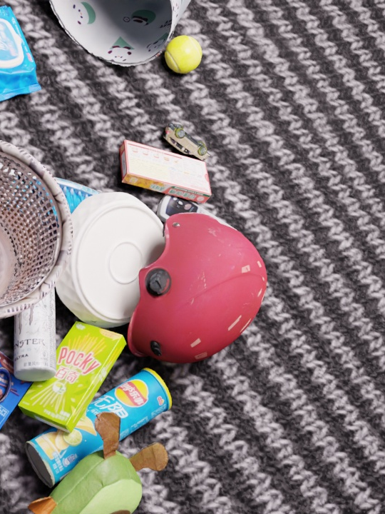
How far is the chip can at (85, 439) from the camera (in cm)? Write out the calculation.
Edge pixels: (33, 469), (164, 382)
True size parallel to the image plane ≈ 22.3 cm
Size in the image = sqrt((164 - 33)^2 + (469 - 382)^2) = 157 px
Focal length ≈ 650 px
Distance = focal length * true size / size in the image = 650 * 22.3 / 157 = 92.3 cm
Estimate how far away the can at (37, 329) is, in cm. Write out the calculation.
Edge pixels: (52, 288), (50, 378)
True size parallel to the image plane ≈ 12.6 cm
Size in the image = sqrt((52 - 50)^2 + (378 - 288)^2) = 90 px
Distance = focal length * true size / size in the image = 650 * 12.6 / 90 = 91.0 cm
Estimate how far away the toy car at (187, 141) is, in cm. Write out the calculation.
Edge pixels: (165, 127), (206, 158)
True size parallel to the image plane ≈ 8.9 cm
Size in the image = sqrt((206 - 165)^2 + (158 - 127)^2) = 51 px
Distance = focal length * true size / size in the image = 650 * 8.9 / 51 = 113.4 cm
